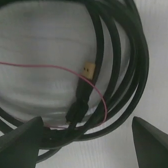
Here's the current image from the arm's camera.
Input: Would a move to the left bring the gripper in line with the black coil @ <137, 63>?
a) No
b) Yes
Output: a
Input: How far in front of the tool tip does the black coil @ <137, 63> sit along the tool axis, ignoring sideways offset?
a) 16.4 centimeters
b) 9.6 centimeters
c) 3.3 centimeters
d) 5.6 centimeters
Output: c
